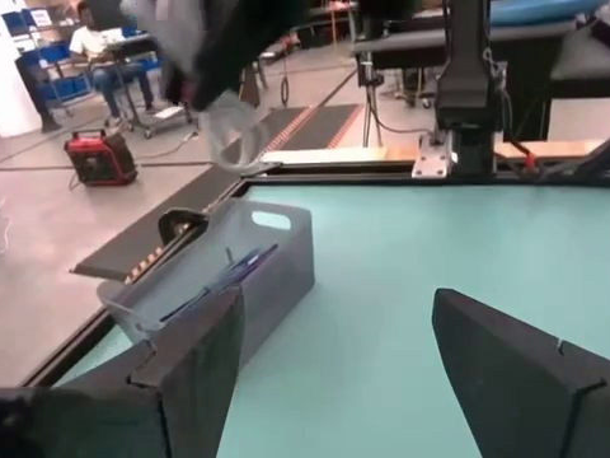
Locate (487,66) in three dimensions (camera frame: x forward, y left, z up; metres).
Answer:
(0.486, -0.216, 0.192)

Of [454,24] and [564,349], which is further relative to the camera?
[454,24]

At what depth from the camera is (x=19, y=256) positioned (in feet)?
8.030

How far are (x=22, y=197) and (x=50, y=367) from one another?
3532 mm

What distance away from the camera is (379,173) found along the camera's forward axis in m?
0.671

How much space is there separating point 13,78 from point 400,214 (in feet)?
16.182

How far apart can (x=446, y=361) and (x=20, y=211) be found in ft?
11.904

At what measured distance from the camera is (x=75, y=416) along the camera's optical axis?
1.56 inches

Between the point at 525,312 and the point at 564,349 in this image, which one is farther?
the point at 525,312

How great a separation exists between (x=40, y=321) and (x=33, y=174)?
236.1 centimetres

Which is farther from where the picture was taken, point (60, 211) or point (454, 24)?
point (60, 211)

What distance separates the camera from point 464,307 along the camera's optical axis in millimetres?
92

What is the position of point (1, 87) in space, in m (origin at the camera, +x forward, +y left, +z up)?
(4.092, 3.046, 1.424)

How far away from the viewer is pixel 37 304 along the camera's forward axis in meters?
1.991

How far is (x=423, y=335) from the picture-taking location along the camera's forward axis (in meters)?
0.375

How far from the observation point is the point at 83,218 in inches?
108.06

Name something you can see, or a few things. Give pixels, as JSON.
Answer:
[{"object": "bin", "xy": [273, 255]}]

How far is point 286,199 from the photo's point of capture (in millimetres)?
649
